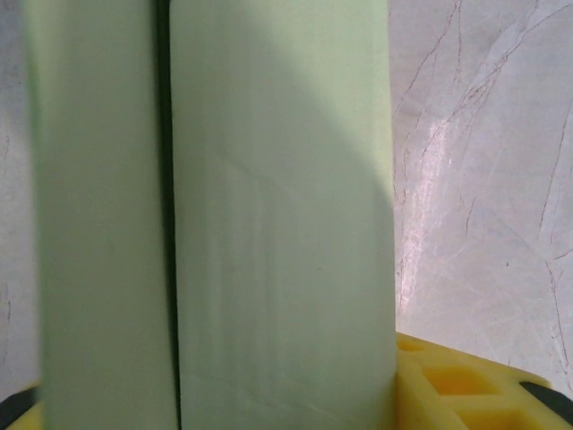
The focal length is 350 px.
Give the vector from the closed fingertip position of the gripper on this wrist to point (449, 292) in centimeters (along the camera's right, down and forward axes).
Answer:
(8.2, 0.2, 7.9)

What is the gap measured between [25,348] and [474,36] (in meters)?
0.257

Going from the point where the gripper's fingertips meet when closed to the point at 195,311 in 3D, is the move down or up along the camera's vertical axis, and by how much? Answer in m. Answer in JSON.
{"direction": "up", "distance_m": 0.019}

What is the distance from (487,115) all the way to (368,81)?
14.7 cm

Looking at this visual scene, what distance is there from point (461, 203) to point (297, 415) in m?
0.148

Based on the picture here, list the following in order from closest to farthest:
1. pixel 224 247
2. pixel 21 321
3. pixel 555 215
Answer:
pixel 224 247 < pixel 21 321 < pixel 555 215

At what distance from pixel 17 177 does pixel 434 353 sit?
0.176 m

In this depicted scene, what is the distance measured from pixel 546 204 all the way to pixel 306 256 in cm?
17.6

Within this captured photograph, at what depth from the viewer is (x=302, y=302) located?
5.8 centimetres

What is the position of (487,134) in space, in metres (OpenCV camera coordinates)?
(0.102, -0.040, 0.173)

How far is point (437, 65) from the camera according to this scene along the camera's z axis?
170mm

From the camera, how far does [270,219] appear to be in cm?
5.7

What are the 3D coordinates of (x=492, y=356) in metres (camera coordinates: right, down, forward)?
(0.106, 0.071, 0.174)

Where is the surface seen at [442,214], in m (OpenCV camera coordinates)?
(0.079, -0.001, 0.171)

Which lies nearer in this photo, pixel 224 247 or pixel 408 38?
pixel 224 247

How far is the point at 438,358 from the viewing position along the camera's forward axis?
0.238 ft

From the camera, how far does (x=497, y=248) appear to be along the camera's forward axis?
17.4cm

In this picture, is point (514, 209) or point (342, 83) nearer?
point (342, 83)

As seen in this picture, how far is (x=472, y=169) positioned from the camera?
0.172m

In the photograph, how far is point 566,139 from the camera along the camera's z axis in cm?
17.6

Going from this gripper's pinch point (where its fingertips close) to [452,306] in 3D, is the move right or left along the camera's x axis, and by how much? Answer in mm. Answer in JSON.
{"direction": "right", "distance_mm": 84}

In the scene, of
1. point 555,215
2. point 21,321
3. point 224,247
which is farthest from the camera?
point 555,215

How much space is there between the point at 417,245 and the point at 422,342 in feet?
0.318

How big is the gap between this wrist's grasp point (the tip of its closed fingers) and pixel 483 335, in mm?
131

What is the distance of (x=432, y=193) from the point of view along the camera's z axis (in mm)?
171

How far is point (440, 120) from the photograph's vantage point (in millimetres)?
171
